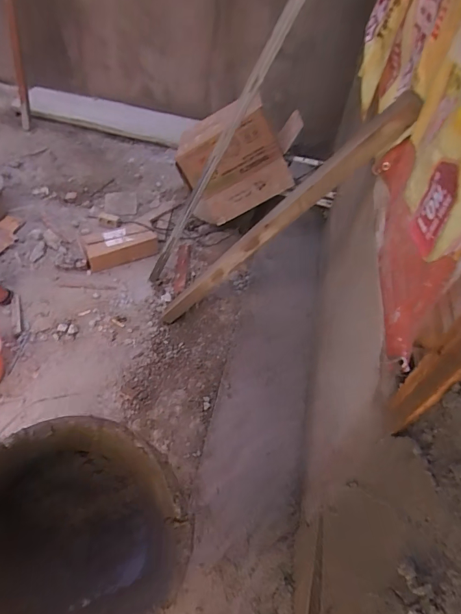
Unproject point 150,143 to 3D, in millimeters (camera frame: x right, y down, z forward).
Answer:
(-446, -916, 2220)

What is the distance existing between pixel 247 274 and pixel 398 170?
0.90 metres

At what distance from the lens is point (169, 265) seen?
1.82m

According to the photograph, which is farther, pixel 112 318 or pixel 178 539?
pixel 112 318

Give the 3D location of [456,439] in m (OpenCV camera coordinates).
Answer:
(0.254, 0.149, 0.445)

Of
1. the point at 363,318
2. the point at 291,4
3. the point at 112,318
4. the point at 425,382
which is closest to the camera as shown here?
the point at 425,382

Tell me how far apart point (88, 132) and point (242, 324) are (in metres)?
1.58

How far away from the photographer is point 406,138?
83.1 centimetres

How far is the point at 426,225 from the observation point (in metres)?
0.58

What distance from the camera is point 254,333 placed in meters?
1.48

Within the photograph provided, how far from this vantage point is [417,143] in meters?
0.75

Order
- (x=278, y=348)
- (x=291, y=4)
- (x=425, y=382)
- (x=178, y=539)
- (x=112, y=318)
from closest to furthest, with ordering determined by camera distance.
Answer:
(x=425, y=382) < (x=178, y=539) < (x=291, y=4) < (x=278, y=348) < (x=112, y=318)

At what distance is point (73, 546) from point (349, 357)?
3.017 feet

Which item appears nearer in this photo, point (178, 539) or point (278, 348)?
point (178, 539)

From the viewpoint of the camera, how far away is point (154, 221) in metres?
1.91

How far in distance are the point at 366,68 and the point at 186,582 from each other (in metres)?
1.49

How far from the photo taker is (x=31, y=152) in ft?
7.11

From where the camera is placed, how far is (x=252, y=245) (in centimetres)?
117.0

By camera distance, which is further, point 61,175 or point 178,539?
point 61,175

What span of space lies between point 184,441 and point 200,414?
0.10 meters

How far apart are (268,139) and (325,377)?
3.183ft

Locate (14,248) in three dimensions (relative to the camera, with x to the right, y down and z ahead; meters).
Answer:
(-0.967, -0.260, 1.773)

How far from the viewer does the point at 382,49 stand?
1.12 metres
